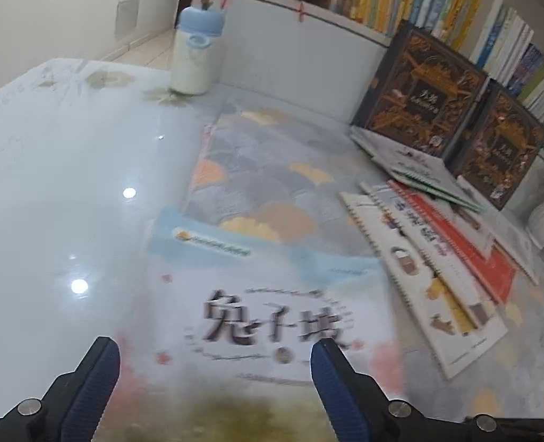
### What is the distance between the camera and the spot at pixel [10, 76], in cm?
116.8 centimetres.

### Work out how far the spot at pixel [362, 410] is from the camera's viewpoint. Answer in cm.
7.3 centimetres.

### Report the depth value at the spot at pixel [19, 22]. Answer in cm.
107.0 centimetres.

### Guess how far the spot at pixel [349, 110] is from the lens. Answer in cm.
57.4 centimetres.

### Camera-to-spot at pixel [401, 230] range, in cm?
35.9 centimetres.

